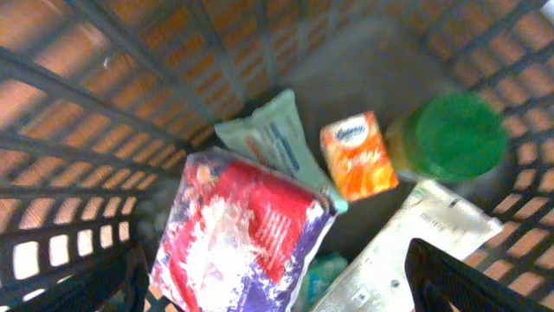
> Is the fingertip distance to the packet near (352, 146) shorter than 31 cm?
Yes
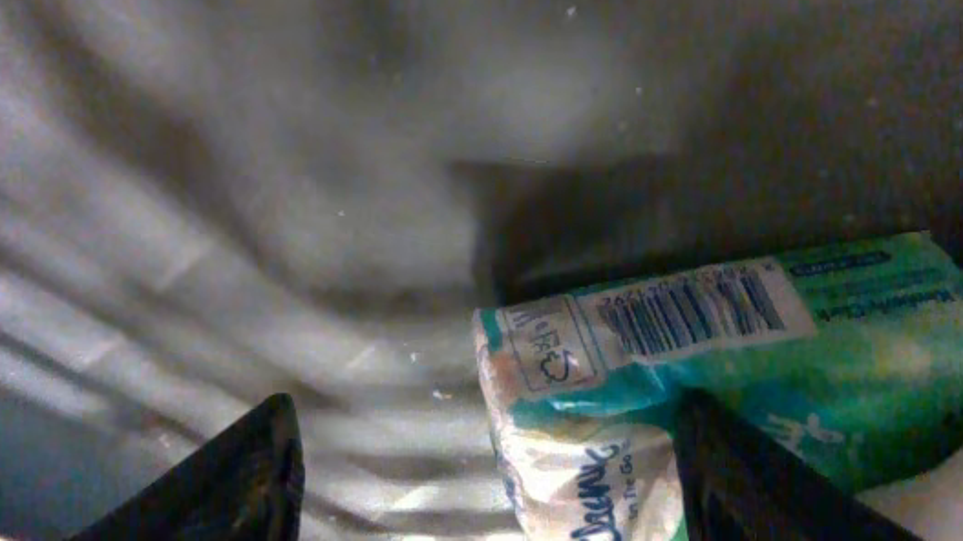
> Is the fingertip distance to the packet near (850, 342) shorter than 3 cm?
No
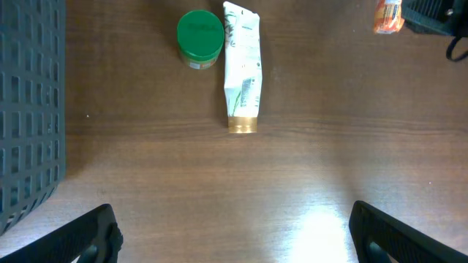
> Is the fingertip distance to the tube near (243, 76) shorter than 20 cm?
No
